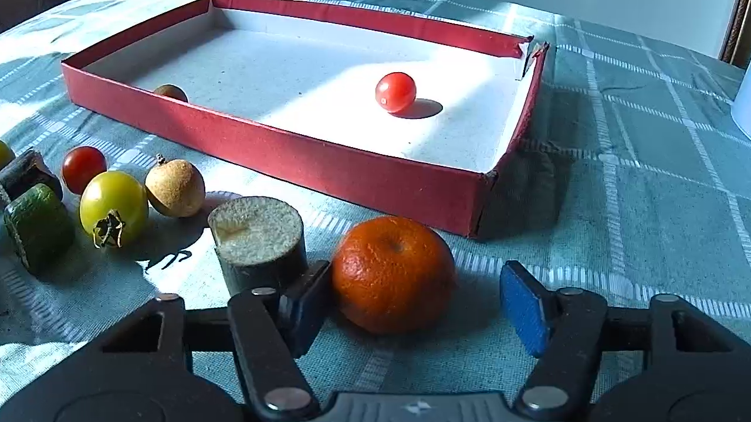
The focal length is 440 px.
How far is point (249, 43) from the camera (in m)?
0.36
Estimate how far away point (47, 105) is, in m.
0.25
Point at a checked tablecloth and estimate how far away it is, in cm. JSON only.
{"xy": [685, 220], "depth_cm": 21.4}
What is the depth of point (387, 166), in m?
0.18
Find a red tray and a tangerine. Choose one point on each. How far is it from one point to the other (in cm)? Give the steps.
Red tray: pixel (328, 157), depth ~ 19.1 cm
Tangerine: pixel (392, 272), depth ~ 13.9 cm
Gap in the image plane ~ 4.9 cm
Depth gap = 19.1 - 13.9 = 5.2 cm
Straight-line distance = sqrt(gap in the image plane**2 + depth gap**2) = sqrt(4.9**2 + 5.2**2) = 7.1 cm
